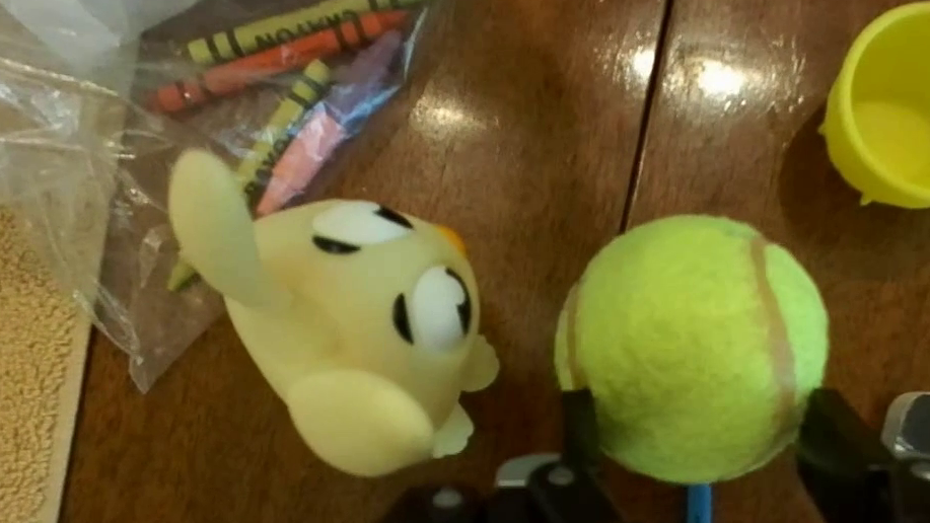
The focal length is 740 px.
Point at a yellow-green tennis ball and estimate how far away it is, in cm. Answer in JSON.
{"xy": [695, 348], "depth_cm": 14.6}
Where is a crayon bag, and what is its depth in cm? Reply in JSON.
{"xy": [248, 81], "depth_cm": 23.1}
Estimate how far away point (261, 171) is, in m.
0.229
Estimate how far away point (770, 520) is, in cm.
23.5
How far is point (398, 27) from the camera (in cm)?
23.7
